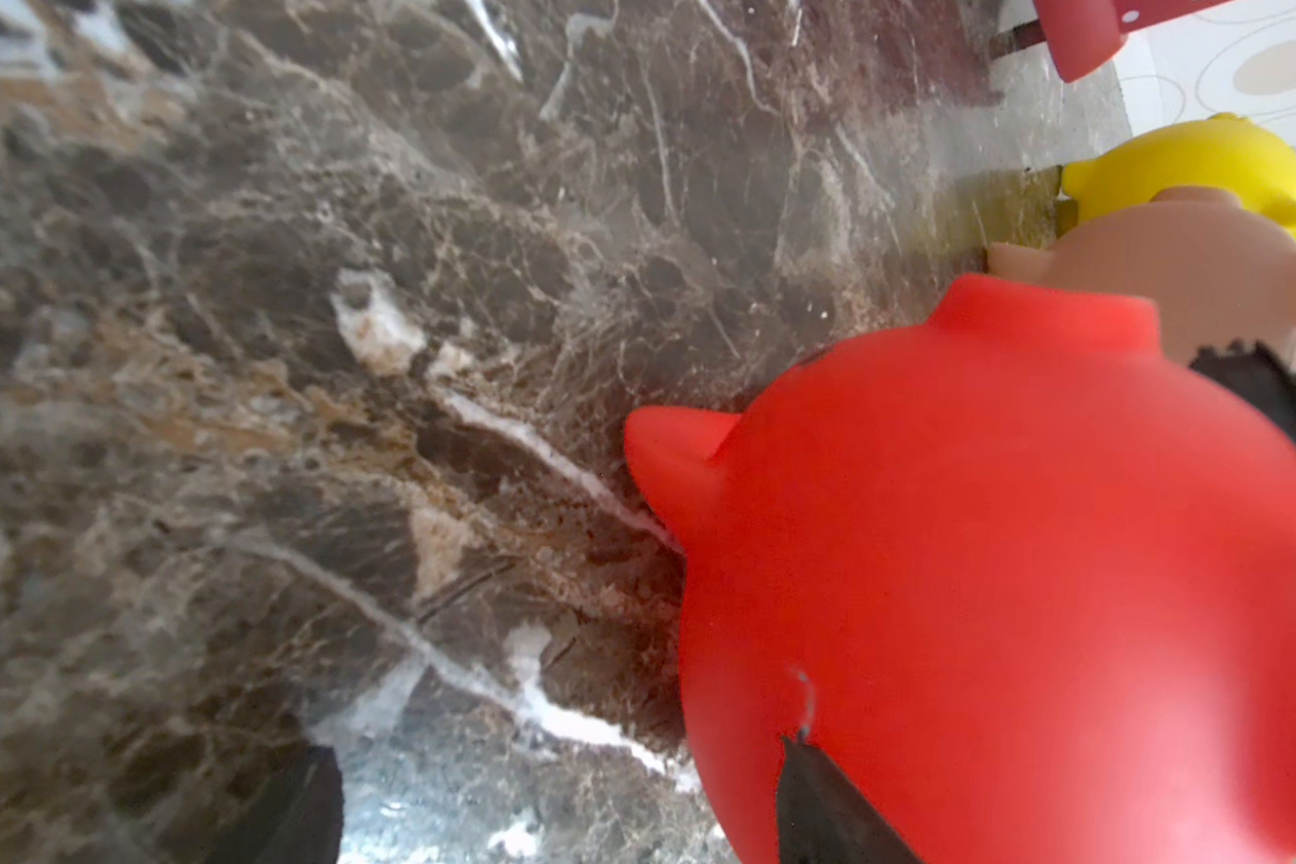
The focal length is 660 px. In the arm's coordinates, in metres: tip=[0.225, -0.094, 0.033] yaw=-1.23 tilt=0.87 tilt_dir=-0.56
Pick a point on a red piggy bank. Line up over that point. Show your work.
Red piggy bank: at (1028, 572)
Going straight down, the gripper lands at: (454, 725)
Offset right in the picture ≈ 0.038 m
Offset up in the picture ≈ 0.030 m
Picture right, in the arm's axes = (cos(yaw), sin(yaw)) = (cos(-1.23), sin(-1.23)) = (0.334, -0.942)
Picture up, in the arm's axes = (-sin(yaw), cos(yaw)) = (0.942, 0.334)
Move = offset right × picture right + offset up × picture up = 0.038 × (0.334, -0.942) + 0.030 × (0.942, 0.334) = (0.041, -0.026) m
Target = tip + move = (0.225, -0.094) + (0.041, -0.026) = (0.266, -0.120) m
Length of the move = √(0.041² + (-0.026)²) = 0.049 m
Lined up before the move (within 0.02 m)? 0.049 ≥ 0.02, so no
